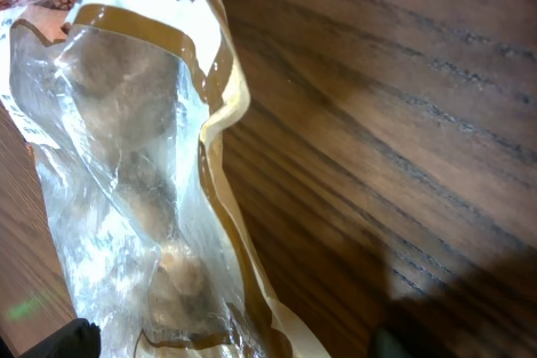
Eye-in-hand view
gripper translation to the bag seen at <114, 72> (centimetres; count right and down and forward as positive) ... (-3.1, -6.3, 2.3)
